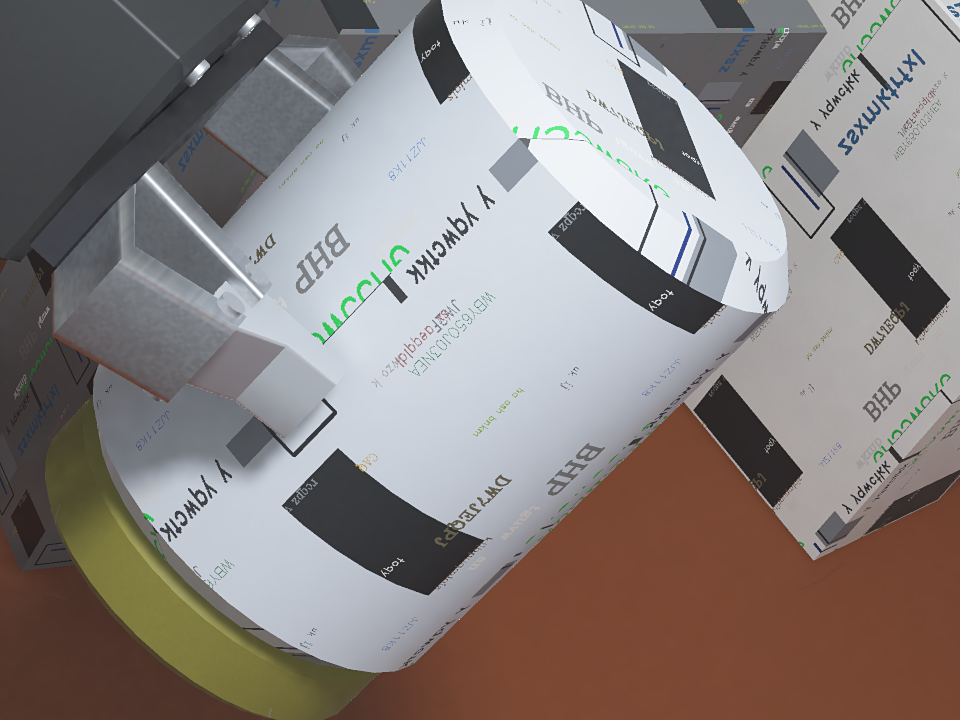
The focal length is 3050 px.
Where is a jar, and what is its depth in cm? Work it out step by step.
Pixel: (470, 335)
Opposite edges: (127, 631), (678, 80)
Apparent span = sqrt((678 - 127)^2 + (631 - 80)^2) = 779 px
Actual span ≈ 13.6 cm
Depth = focal length * actual span / apparent span = 3050 * 13.6 / 779 = 53.2 cm
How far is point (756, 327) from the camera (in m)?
0.508
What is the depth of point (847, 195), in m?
0.852
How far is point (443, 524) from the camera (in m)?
0.507
